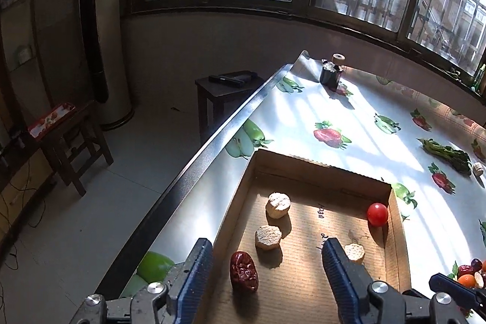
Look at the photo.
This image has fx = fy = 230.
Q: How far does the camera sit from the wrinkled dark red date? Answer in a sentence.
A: The distance from the camera to the wrinkled dark red date is 0.201 metres.
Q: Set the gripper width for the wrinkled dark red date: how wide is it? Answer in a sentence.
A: Width-wise, the wrinkled dark red date comes in at 0.025 metres.
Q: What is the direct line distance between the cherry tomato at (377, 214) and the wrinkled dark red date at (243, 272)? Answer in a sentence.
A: Measured point to point, the cherry tomato at (377, 214) and the wrinkled dark red date at (243, 272) are 0.185 metres apart.
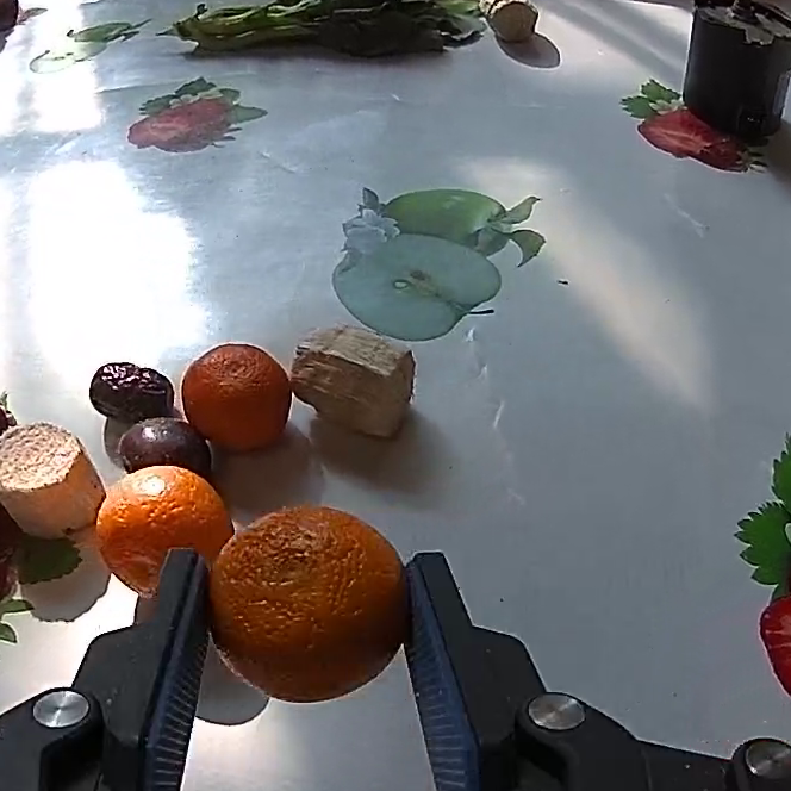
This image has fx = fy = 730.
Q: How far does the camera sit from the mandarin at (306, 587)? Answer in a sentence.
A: The distance from the camera to the mandarin at (306, 587) is 0.107 metres.
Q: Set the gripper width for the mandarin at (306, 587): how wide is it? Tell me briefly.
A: Width-wise, the mandarin at (306, 587) comes in at 0.031 metres.
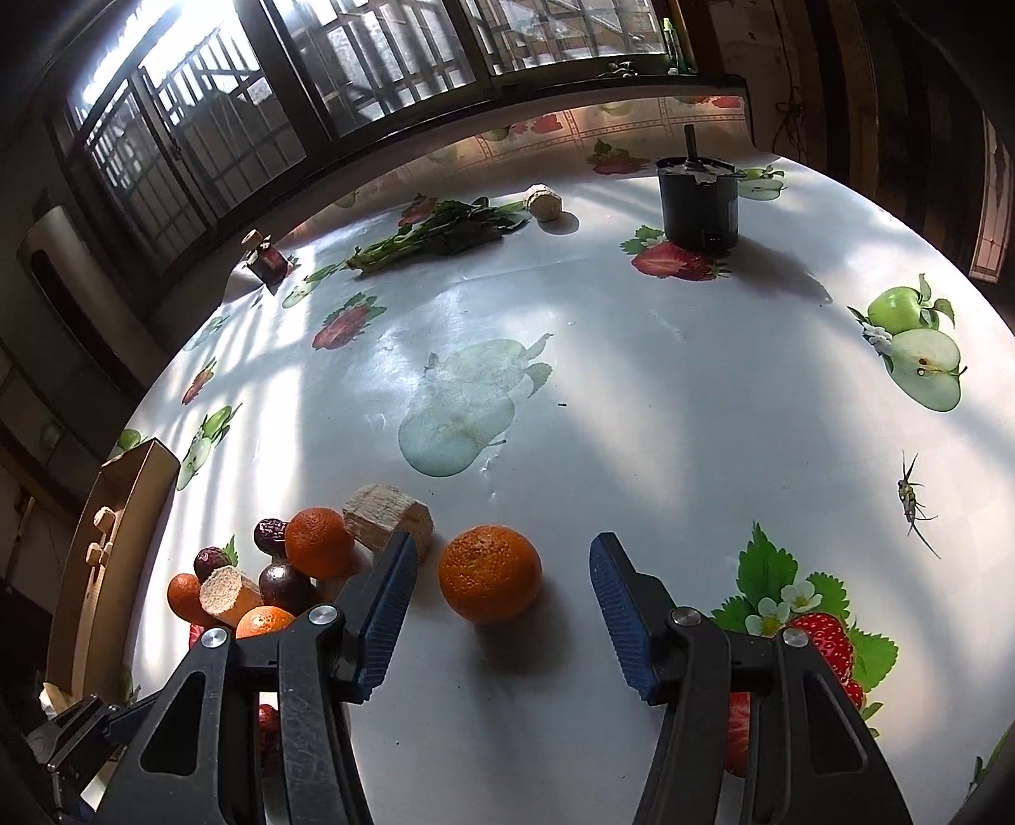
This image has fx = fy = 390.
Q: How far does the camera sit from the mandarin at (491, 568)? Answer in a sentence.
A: The distance from the camera to the mandarin at (491, 568) is 0.112 metres.
